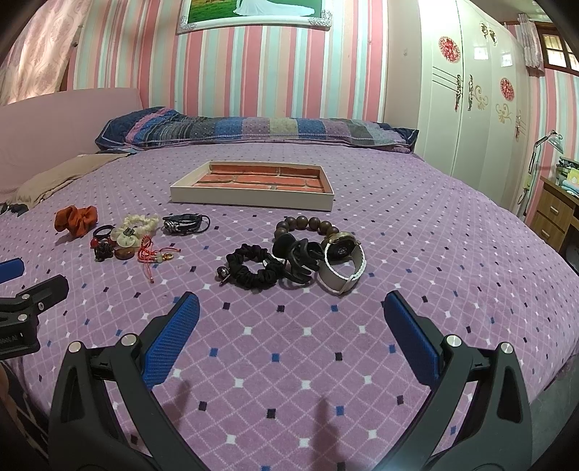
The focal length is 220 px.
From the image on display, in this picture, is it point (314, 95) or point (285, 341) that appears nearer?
point (285, 341)

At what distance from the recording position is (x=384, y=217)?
404 millimetres

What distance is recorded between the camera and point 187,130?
117.7cm

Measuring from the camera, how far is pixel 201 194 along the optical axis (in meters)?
0.414

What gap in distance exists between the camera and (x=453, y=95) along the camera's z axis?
3.471 ft

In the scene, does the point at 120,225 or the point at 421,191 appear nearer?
the point at 120,225

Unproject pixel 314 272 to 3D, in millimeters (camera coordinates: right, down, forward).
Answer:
(30, 49, 256)

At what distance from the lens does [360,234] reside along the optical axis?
34.4cm

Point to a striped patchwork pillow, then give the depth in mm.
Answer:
(253, 132), 1195 mm

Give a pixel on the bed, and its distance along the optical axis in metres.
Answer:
(398, 203), 0.488 metres

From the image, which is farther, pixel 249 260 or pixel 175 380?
pixel 249 260

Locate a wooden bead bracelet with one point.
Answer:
(306, 224)

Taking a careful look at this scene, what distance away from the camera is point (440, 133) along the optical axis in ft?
3.981

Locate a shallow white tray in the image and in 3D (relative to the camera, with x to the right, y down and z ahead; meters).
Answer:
(253, 198), at (-0.067, -0.061, 0.414)

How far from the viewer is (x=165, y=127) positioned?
1204 mm

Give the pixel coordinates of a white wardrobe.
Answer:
(470, 108)

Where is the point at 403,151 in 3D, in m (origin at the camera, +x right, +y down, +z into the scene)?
(0.761, -0.526, 1.282)

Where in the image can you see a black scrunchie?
(253, 269)

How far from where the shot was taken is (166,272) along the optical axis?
237 millimetres

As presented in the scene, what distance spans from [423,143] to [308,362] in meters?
1.592

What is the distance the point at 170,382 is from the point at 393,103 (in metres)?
2.046

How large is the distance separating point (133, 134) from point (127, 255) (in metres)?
1.415

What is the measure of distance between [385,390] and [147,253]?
30.7 cm
